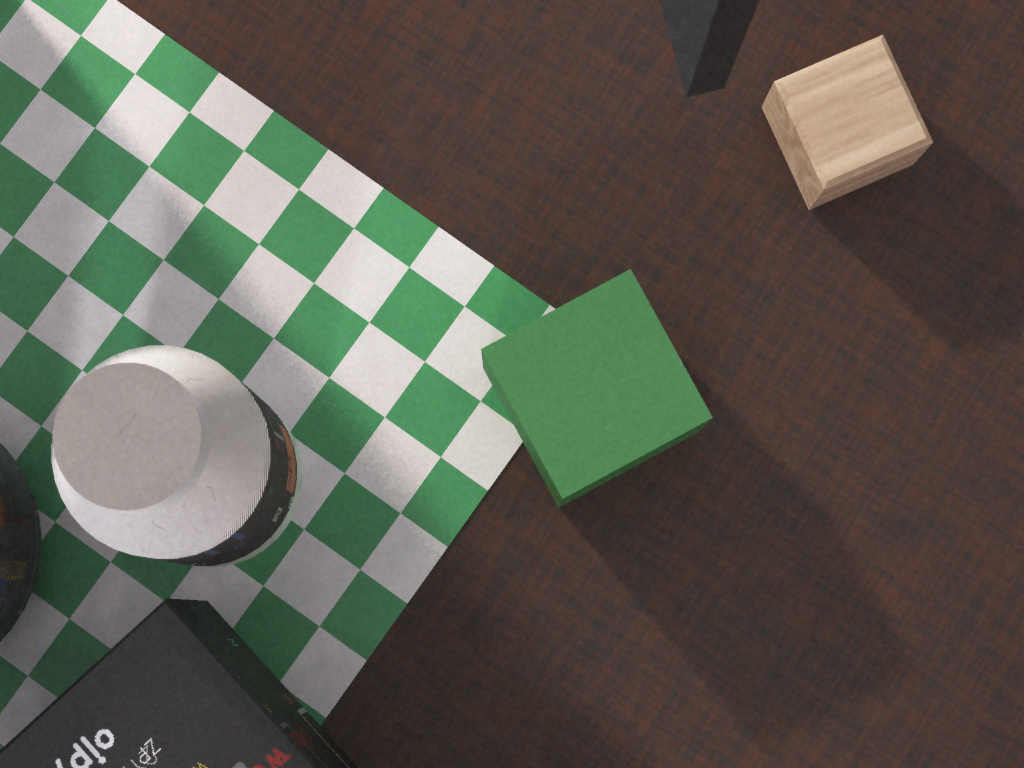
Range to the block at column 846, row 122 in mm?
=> Looks like 541 mm.
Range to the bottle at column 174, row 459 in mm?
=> Looks like 435 mm.
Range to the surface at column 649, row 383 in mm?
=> Looks like 522 mm.
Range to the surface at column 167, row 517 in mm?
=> Looks like 455 mm.
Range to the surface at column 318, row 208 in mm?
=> Looks like 569 mm.
